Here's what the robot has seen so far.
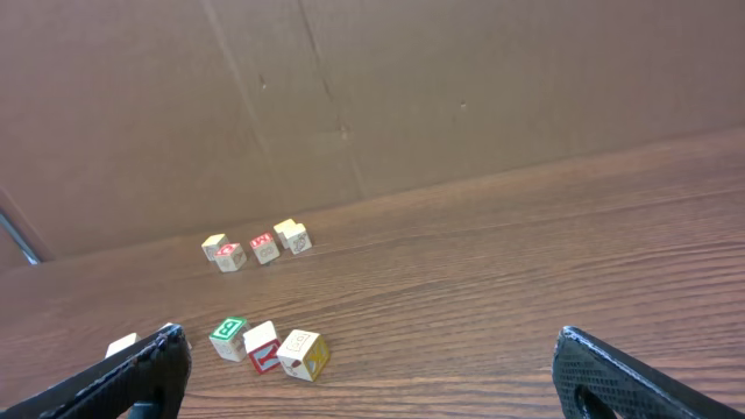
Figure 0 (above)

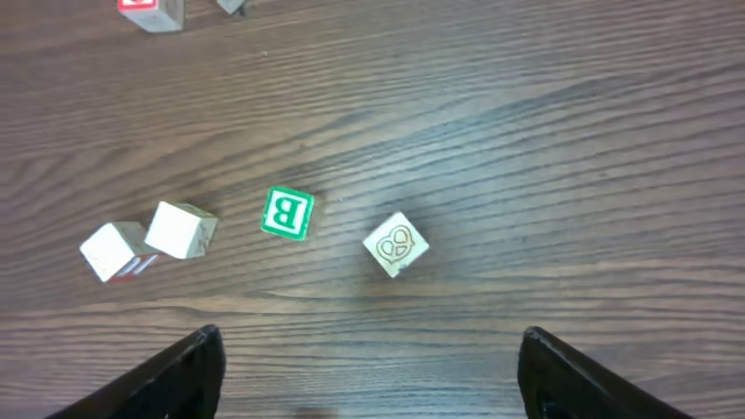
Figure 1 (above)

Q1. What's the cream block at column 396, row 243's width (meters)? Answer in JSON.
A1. {"answer_m": 0.030}

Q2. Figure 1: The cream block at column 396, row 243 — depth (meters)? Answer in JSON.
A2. {"answer_m": 0.228}

